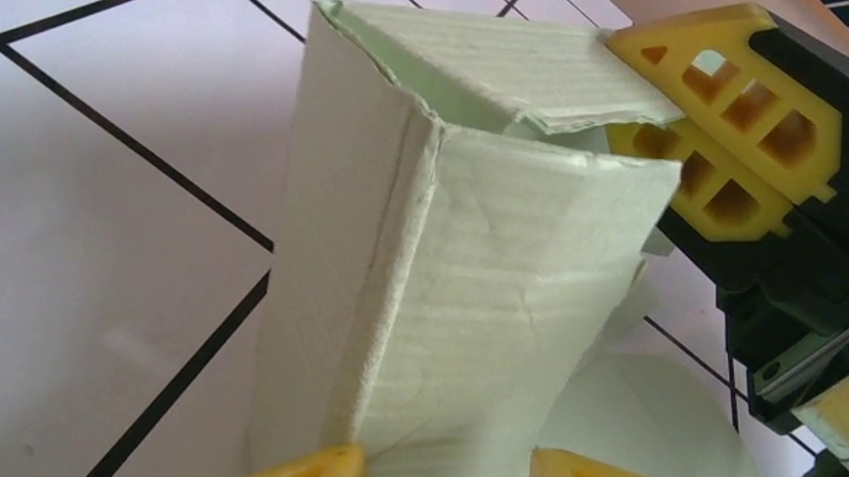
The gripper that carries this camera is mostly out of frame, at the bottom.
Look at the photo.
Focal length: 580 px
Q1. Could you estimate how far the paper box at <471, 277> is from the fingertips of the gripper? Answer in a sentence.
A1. The paper box at <471, 277> sits 4.0 cm from the gripper's fingertips.

